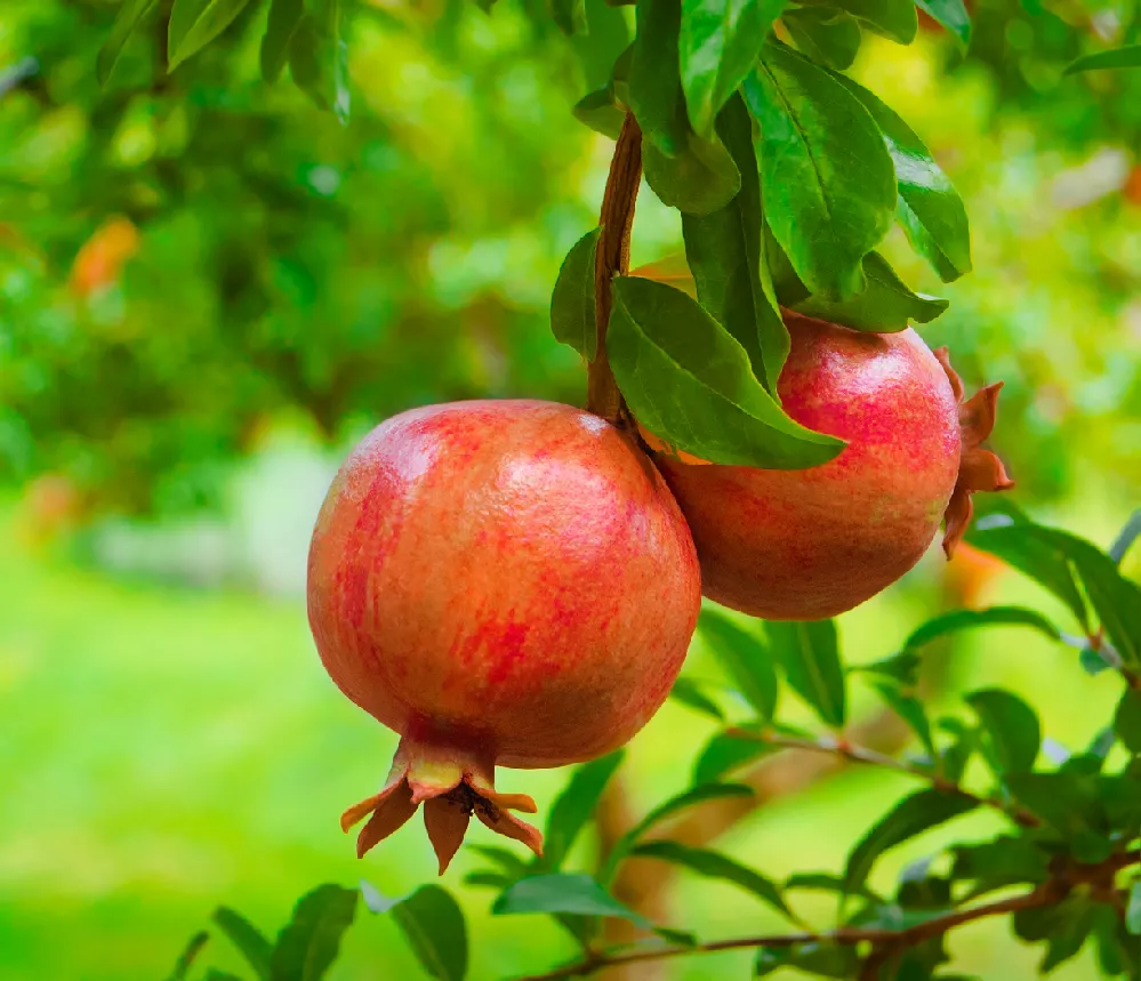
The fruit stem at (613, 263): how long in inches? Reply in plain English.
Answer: In the real world, the longest dimension of the fruit stem at (613, 263) is about 2.7 inches.
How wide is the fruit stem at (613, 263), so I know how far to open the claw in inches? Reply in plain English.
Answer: From the image, the width of the fruit stem at (613, 263) is estimated at 0.3 inches.
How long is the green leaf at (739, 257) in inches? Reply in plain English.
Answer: The maximum extent of the green leaf at (739, 257) is roughly 2.6 inches.
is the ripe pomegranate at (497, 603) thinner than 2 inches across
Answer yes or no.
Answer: No.
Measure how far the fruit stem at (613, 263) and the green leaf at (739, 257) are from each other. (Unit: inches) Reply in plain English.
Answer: The fruit stem at (613, 263) and the green leaf at (739, 257) are 1.2 inches apart.
